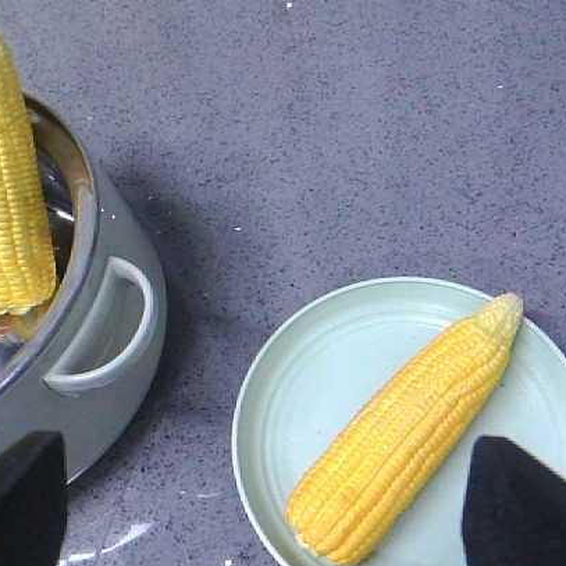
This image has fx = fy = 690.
the white plate from gripper fingertips (centimetres): 30.9
